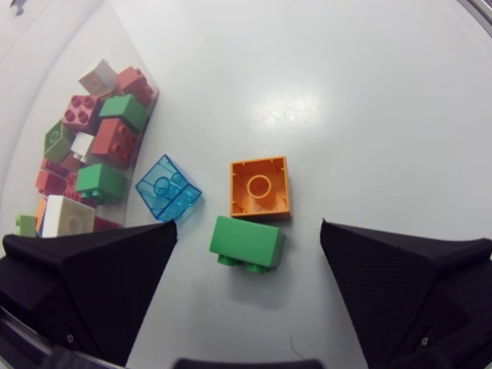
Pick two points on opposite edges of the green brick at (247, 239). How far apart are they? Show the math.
Real size ≈ 2.1 cm
Opposite edges: (242, 265), (251, 221)
Size in pixels = √((251 − 242)² + (265 − 221)²) = 45 px
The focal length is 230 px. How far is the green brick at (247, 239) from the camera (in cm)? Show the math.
Depth = focal length × real size ÷ size in pixels = 230 × 2.1 ÷ 45 = 10.7 cm
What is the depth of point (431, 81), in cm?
14.2
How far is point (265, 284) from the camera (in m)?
0.123
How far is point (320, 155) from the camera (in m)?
0.145
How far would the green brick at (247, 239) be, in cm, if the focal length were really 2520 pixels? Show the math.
Depth = focal length × real size ÷ size in pixels = 2520 × 2.1 ÷ 45 = 117.6 cm
